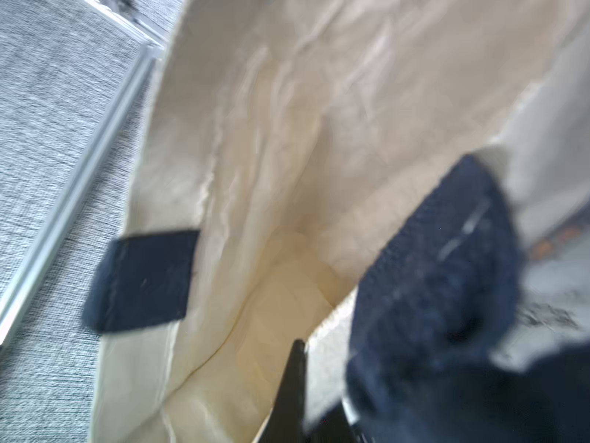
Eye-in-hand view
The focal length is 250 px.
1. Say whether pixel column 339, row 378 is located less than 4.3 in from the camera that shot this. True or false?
True
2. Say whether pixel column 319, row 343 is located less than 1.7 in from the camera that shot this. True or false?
False
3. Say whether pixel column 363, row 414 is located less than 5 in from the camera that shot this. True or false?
True
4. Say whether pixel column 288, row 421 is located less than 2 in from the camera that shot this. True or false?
False
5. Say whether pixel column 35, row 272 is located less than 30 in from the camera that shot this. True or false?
True
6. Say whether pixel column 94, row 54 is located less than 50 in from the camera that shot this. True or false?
True
